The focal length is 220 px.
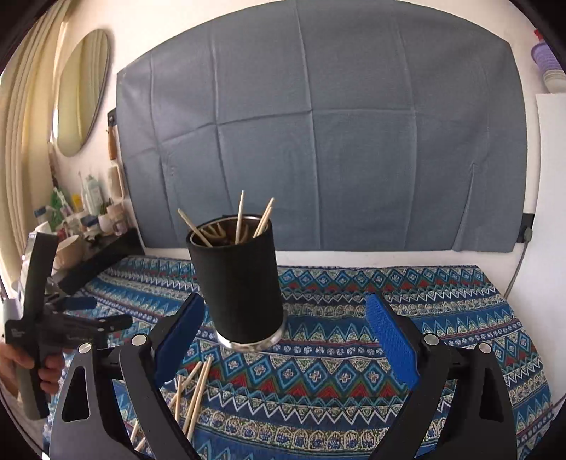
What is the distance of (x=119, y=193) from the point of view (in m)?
0.56

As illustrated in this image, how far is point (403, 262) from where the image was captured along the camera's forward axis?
0.44m

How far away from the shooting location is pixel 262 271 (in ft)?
0.82

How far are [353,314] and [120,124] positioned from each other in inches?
31.56

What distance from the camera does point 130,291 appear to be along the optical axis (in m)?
0.41

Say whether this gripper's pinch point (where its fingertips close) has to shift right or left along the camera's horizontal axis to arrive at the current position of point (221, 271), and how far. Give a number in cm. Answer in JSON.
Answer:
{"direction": "left", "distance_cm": 6.7}

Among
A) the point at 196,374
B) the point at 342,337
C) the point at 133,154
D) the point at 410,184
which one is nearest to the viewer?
the point at 196,374

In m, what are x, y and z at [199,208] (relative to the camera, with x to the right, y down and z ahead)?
(-0.213, -0.070, 0.529)

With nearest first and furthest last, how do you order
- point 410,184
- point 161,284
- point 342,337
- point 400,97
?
point 342,337 → point 400,97 → point 410,184 → point 161,284

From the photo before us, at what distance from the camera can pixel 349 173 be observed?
0.41m

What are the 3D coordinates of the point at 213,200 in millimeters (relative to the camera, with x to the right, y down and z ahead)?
(-168, -86, 509)

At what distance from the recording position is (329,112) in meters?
0.37

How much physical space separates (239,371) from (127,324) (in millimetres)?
154

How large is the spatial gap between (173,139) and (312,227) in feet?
1.34

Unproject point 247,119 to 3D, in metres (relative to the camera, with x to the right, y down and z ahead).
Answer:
(-0.073, -0.246, 0.409)

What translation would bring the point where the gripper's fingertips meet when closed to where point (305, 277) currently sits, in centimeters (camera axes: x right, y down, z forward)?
(4.5, 4.7, 30.3)

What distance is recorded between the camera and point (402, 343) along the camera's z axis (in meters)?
0.07

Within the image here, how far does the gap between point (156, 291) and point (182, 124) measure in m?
0.40

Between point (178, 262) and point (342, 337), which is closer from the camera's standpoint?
point (342, 337)

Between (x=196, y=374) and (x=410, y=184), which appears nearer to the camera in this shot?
(x=196, y=374)

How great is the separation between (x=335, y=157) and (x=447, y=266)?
1.139 feet

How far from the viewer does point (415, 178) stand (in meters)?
0.38

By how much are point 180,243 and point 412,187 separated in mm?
621

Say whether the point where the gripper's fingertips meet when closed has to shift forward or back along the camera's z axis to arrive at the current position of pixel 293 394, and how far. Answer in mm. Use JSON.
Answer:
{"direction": "forward", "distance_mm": 80}

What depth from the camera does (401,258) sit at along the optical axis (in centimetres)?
44.4

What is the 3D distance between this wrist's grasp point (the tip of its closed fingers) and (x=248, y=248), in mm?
108

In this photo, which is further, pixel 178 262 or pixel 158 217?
pixel 158 217
